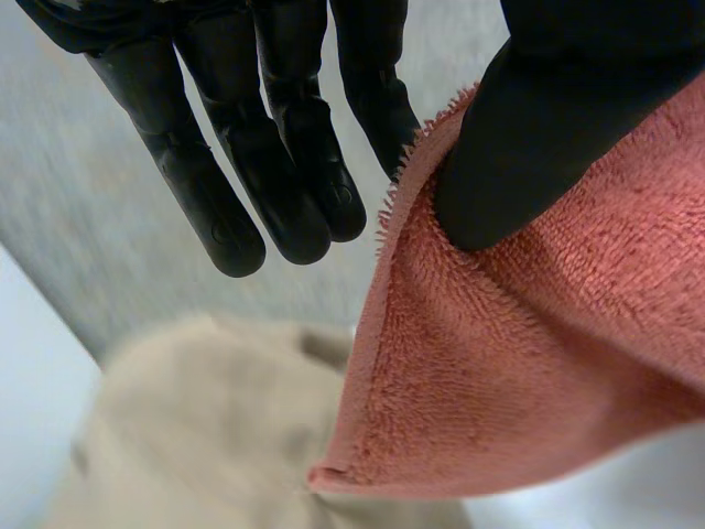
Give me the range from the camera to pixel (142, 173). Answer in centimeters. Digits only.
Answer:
64.8
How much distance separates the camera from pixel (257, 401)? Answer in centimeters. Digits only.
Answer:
28.4
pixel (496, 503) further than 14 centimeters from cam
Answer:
Yes
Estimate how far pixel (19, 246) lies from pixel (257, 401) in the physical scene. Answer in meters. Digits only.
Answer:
0.568
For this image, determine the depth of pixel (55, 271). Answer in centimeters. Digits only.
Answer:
64.6
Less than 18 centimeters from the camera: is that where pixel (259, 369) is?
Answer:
No
